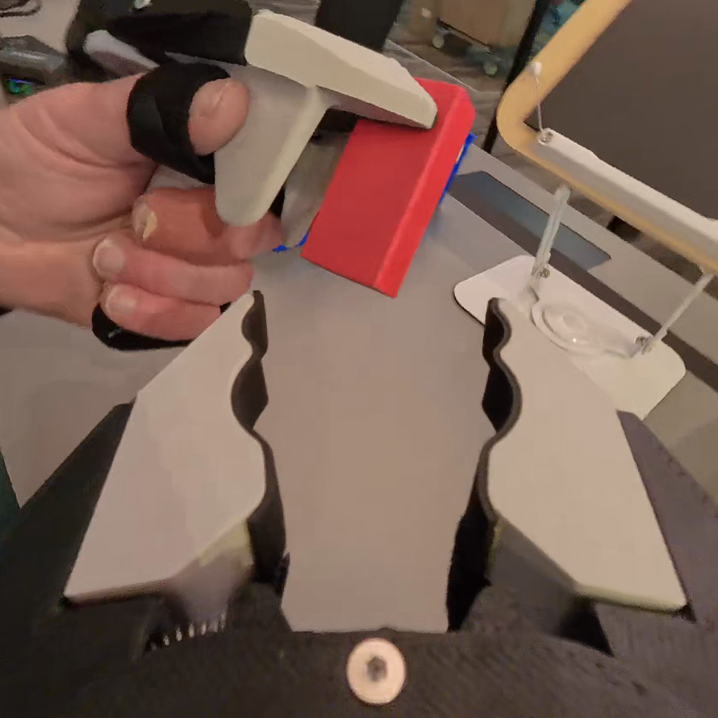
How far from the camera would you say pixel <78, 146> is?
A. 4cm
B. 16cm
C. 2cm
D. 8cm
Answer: B
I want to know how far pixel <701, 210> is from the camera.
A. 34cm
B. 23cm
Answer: A
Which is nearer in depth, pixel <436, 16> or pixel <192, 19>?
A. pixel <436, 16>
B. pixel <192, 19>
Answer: B
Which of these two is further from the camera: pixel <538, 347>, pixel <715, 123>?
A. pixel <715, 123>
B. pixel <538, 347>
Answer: A
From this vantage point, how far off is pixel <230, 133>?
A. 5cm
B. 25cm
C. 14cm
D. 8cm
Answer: C
